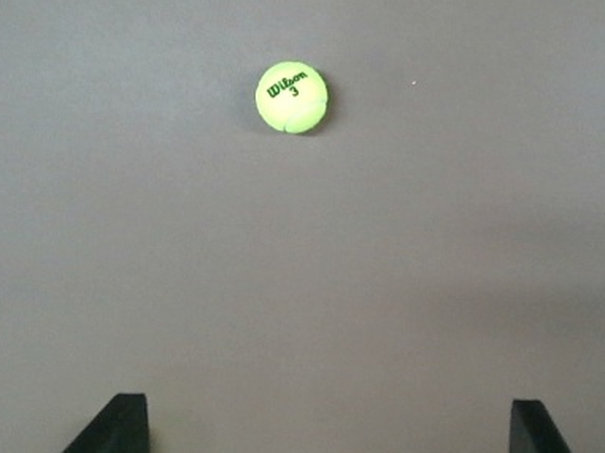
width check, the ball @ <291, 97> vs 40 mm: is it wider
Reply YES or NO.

YES

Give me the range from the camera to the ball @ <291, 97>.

around 58.1 cm

